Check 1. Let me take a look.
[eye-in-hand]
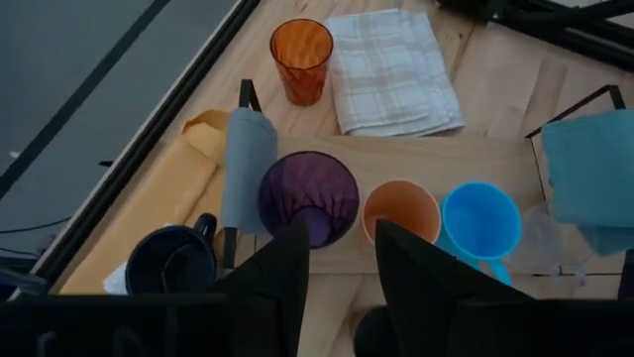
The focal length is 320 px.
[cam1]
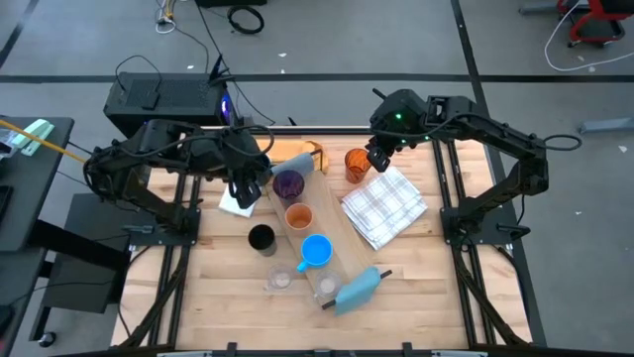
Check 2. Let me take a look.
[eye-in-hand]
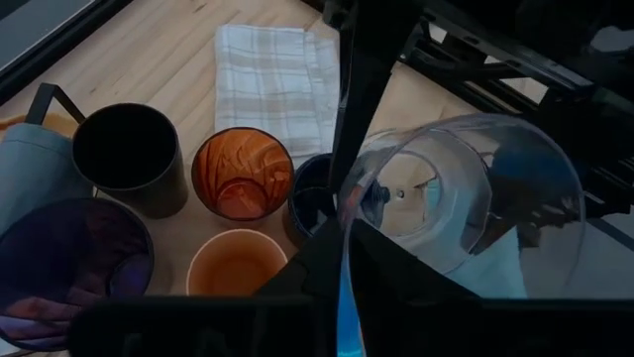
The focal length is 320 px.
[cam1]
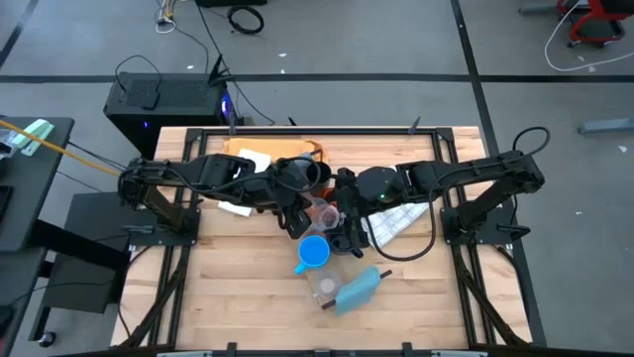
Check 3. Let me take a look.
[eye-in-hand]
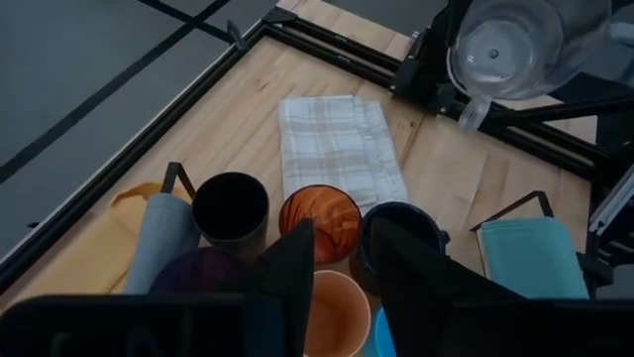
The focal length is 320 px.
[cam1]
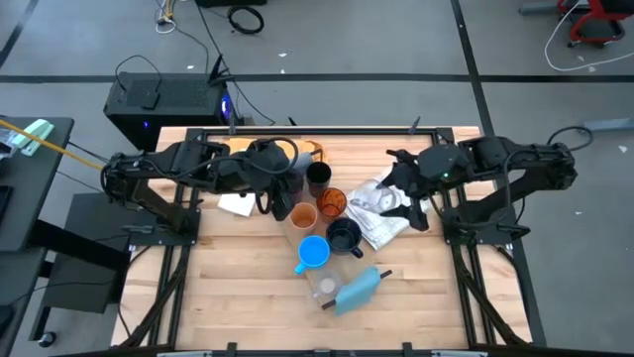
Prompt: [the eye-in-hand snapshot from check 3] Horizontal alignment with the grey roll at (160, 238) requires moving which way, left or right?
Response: left

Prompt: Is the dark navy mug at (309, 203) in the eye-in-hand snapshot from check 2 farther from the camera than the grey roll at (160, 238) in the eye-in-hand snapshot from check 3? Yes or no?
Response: Yes

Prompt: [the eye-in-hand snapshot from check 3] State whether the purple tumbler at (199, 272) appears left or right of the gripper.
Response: left

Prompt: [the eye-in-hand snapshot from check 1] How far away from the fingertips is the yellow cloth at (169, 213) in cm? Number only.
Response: 43.3

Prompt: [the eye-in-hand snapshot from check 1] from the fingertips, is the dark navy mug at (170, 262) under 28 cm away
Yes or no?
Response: No

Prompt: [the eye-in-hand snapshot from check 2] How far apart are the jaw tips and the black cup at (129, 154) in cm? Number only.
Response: 26.7

